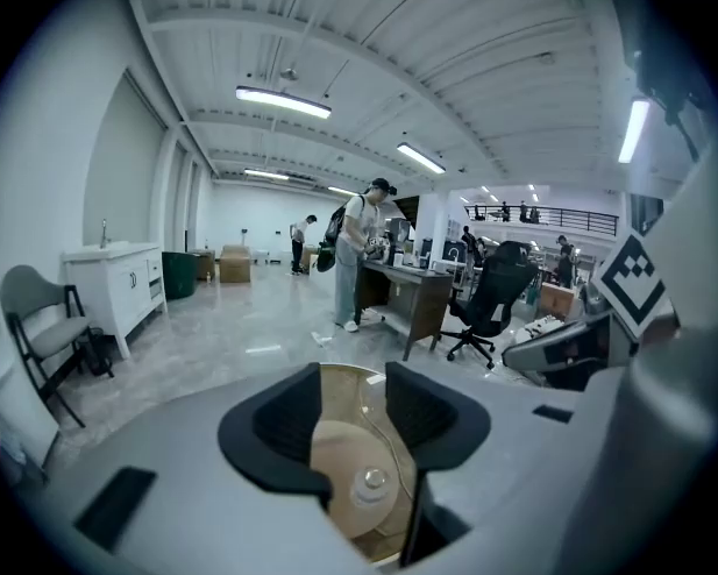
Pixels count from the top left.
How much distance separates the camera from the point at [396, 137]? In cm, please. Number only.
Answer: 253.2
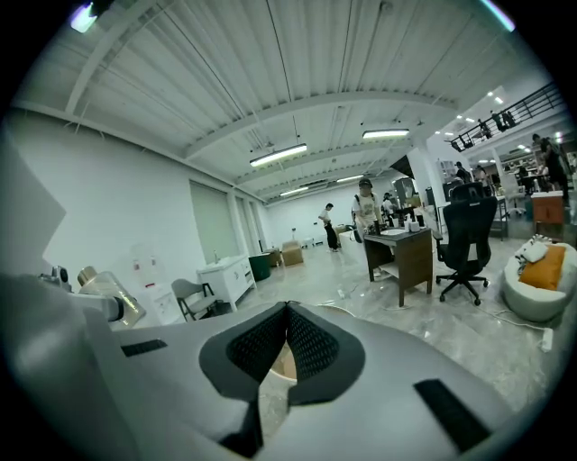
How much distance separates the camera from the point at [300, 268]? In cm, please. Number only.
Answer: 353.8
